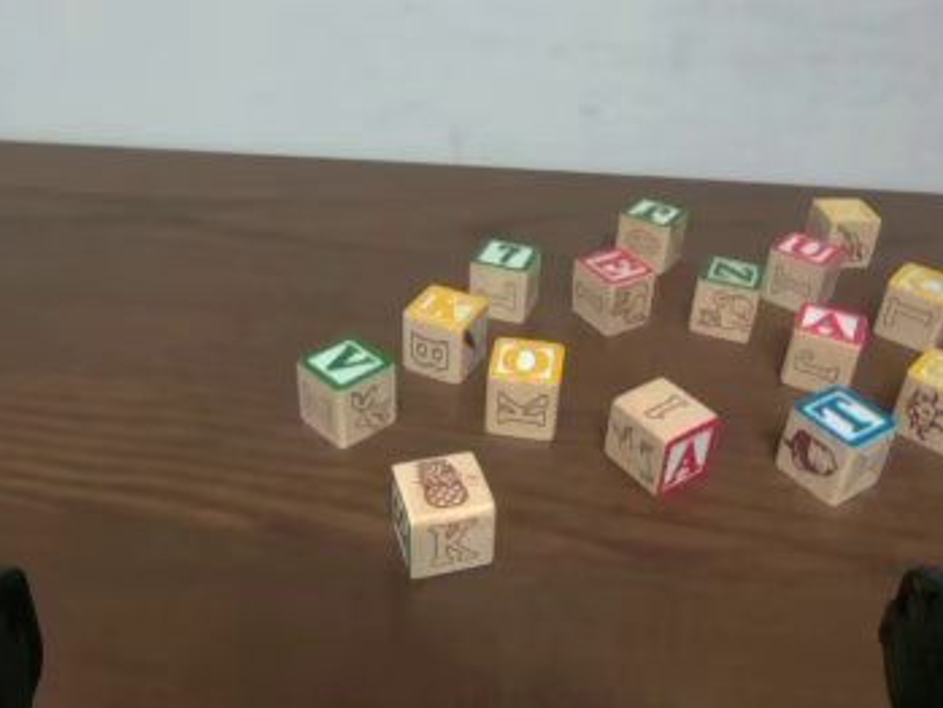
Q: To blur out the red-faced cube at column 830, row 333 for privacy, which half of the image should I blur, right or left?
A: right
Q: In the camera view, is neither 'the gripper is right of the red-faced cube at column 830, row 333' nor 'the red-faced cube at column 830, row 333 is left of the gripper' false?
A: no
